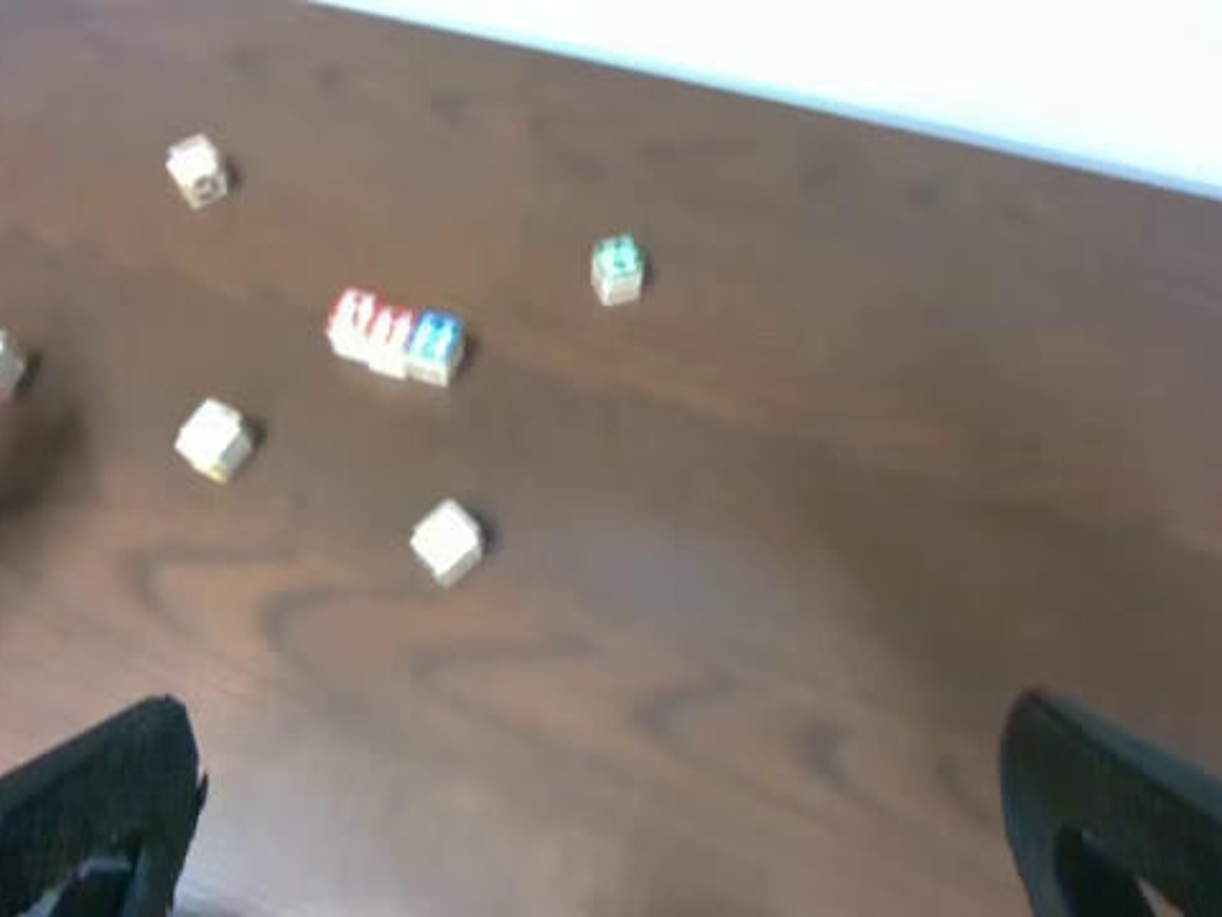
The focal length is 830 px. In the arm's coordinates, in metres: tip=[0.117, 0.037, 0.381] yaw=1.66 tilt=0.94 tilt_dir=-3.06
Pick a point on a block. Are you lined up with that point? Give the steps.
Block: at (449, 546)
Going straight down, the gripper lands at: (581, 886)
Error right in the image ≈ -0.082 m
Error up in the image ≈ 0.182 m
Image right, in the arm's axes = (cos(yaw), sin(yaw)) = (cos(1.66), sin(1.66)) = (-0.089, 0.996)
Image up, in the arm's axes = (-sin(yaw), cos(yaw)) = (-0.996, -0.089)
Move = error right × image right + error up × image up = -0.082 × (-0.089, 0.996) + 0.182 × (-0.996, -0.089) = (-0.174, -0.098) m
New position = tip + move = (0.117, 0.037) + (-0.174, -0.098) = (-0.057, -0.061) m
Distance to move = √((-0.174)² + (-0.098)²) = 0.200 m
Lined up (within 0.02 m)? 0.200 ≥ 0.02, so no
